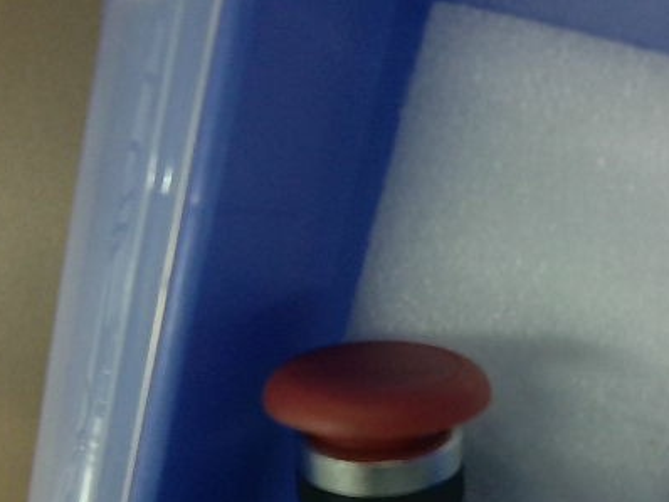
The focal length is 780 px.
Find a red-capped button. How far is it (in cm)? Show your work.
Location: (375, 400)
Edge pixels: (264, 401), (488, 401)
Size in the image = 488 − 264 = 224 px
True size ≈ 3.7 cm
Depth = focal length × true size / size in the image = 780 × 3.7 / 224 = 12.9 cm
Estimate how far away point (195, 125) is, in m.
0.114
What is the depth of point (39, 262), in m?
0.189
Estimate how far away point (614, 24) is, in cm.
13.2
